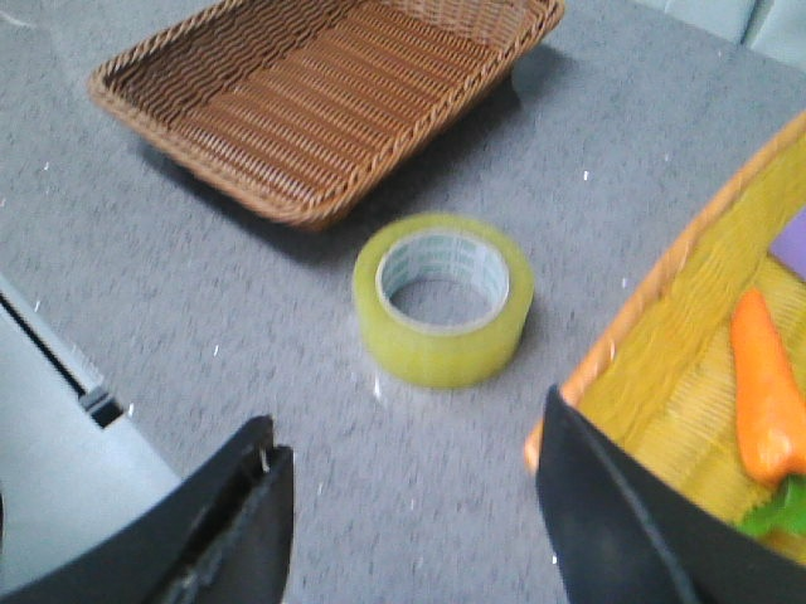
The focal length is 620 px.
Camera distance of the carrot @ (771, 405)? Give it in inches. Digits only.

12.9

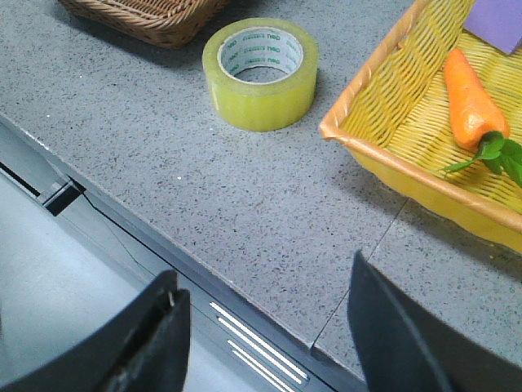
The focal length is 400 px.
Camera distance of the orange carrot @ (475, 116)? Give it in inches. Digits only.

12.9

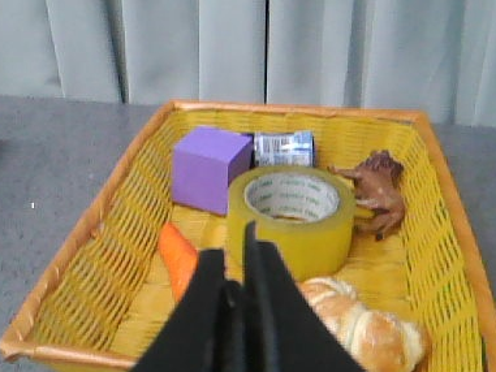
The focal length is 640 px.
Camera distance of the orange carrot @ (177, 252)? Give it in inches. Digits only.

19.8

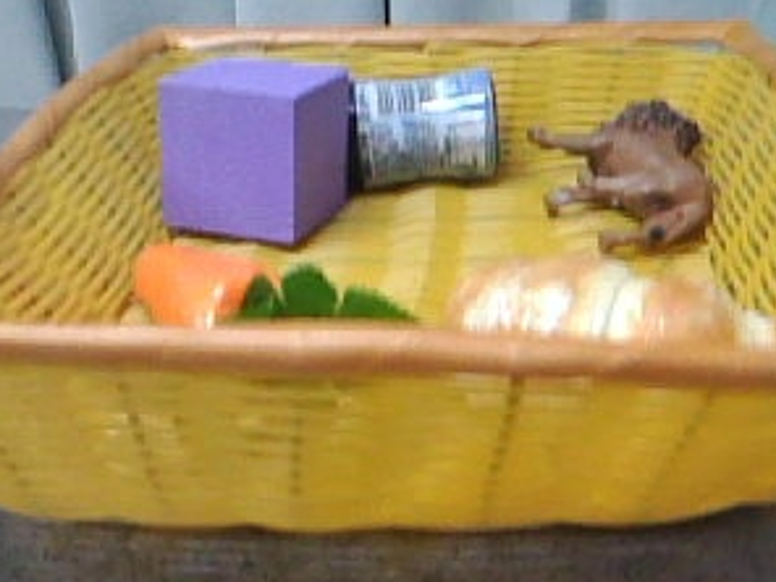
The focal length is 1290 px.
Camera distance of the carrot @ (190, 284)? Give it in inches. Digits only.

14.8

